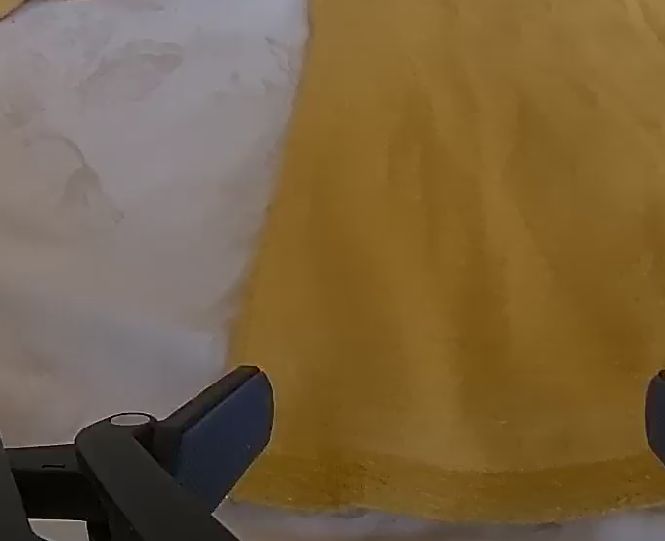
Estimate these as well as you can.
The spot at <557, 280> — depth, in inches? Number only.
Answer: 10.2
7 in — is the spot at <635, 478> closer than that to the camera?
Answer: no
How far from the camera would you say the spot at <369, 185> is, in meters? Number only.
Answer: 0.299
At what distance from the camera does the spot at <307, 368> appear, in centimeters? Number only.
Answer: 25.1
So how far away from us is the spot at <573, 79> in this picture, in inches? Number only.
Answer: 12.5
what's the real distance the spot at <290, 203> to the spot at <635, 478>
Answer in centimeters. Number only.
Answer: 17.0
